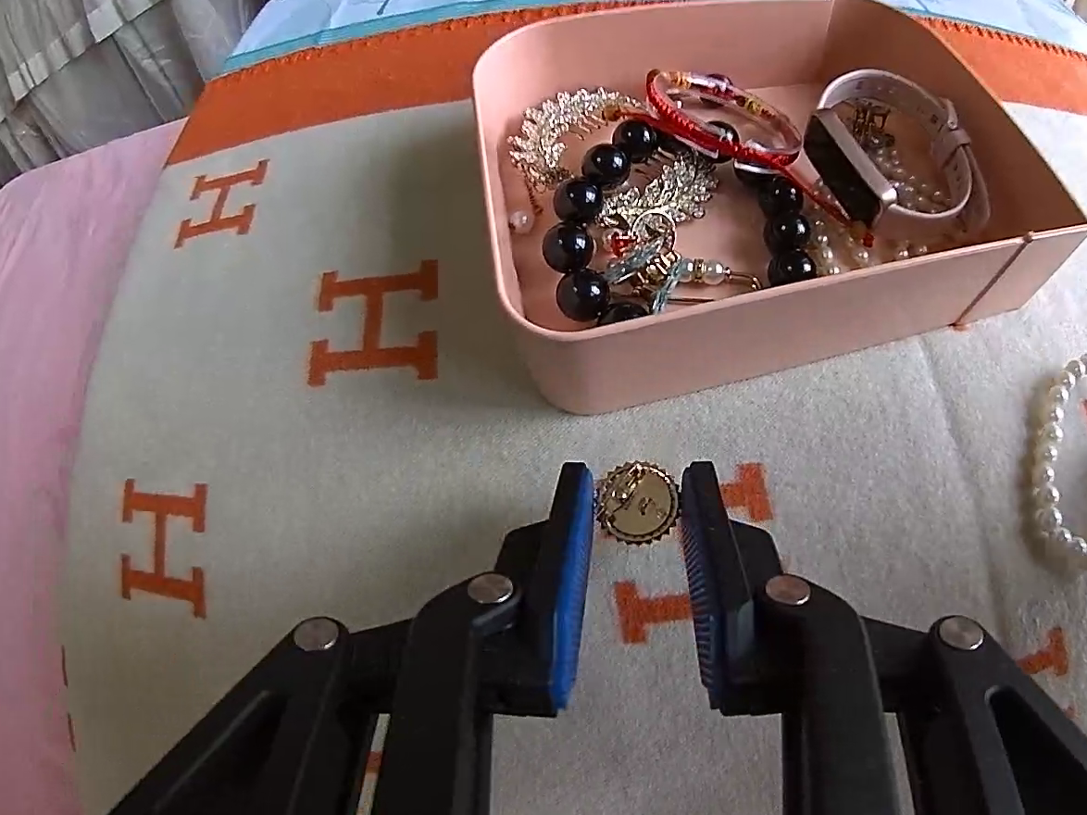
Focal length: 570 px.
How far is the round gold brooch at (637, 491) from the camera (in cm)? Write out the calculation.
Actual size ≈ 1.9 cm
Opposite edges: (637, 460), (637, 545)
Size in pixels = 545 - 460 = 85 px
Distance = focal length * actual size / size in pixels = 570 * 1.9 / 85 = 12.7 cm
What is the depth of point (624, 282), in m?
0.161
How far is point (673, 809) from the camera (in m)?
0.105
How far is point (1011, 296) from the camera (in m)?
0.161
